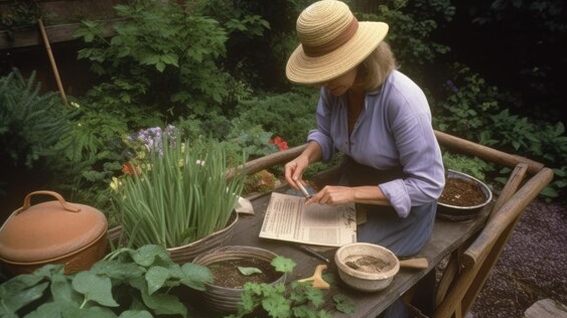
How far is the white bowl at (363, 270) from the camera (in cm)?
146.0
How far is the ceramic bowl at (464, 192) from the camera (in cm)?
202.9
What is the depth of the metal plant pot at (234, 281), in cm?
127.3
